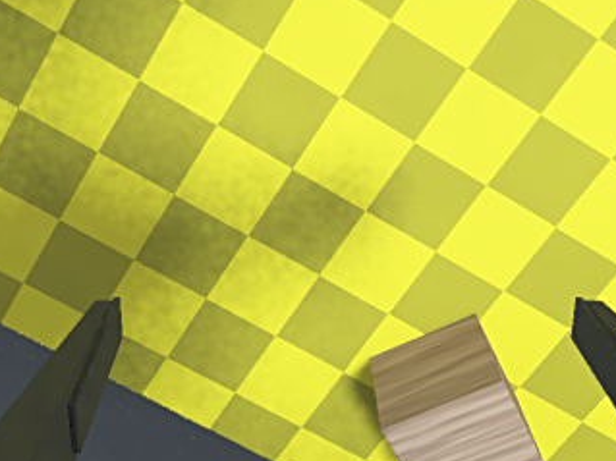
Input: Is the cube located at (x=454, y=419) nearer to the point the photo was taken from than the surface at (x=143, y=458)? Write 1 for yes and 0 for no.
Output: 1
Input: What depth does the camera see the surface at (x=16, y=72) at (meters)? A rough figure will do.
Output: The surface at (x=16, y=72) is at a depth of 0.25 meters.
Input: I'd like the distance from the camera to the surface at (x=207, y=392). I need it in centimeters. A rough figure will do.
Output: Seen from the camera, the surface at (x=207, y=392) lies at a depth of 30 centimeters.
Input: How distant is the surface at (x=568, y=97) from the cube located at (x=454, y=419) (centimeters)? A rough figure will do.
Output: The segment joining the cube located at (x=454, y=419) and the surface at (x=568, y=97) has a length of 10 centimeters.
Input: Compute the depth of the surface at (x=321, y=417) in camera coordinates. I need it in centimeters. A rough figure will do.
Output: The camera sees the surface at (x=321, y=417) at a depth of 30 centimeters.
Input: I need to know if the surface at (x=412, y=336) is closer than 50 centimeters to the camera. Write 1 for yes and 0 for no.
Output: 1
